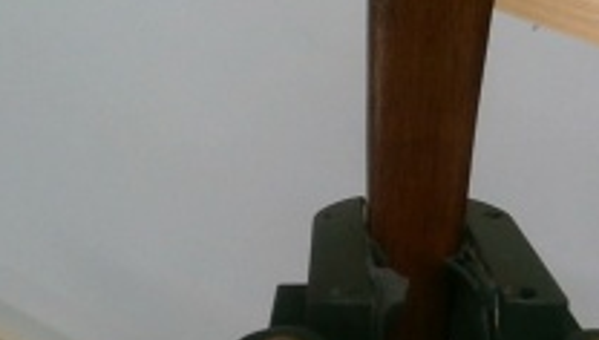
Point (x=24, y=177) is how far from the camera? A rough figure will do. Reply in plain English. The picture puts point (x=24, y=177) at a depth of 12 in.
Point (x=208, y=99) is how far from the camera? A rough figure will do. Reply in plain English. The picture puts point (x=208, y=99) at a depth of 12 in.
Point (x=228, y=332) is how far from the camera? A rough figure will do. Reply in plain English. The picture puts point (x=228, y=332) at a depth of 10 in.
